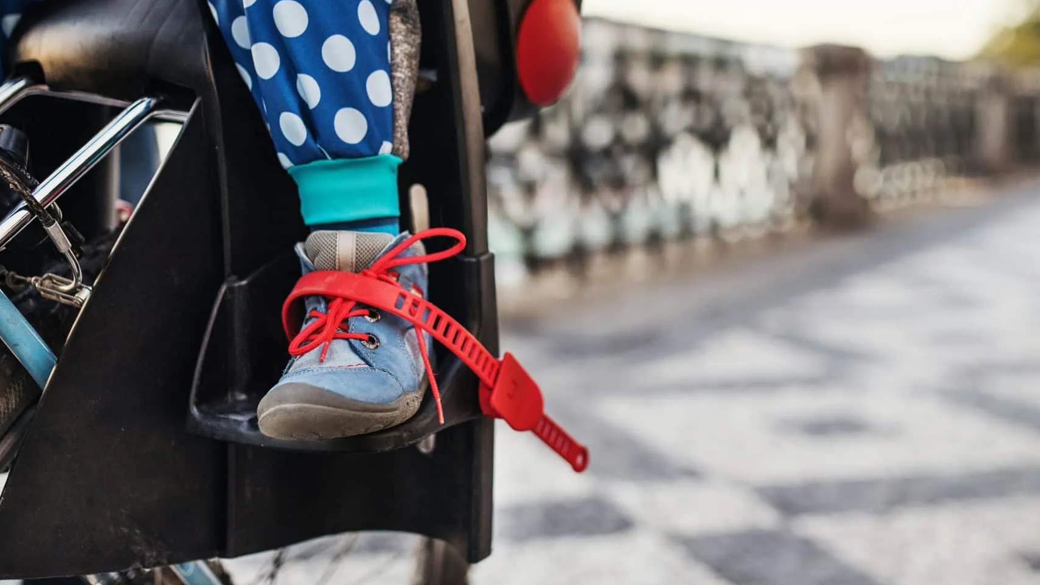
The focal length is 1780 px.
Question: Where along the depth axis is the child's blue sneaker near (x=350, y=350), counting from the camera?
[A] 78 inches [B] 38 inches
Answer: [B] 38 inches

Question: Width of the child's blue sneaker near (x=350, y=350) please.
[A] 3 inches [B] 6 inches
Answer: [A] 3 inches

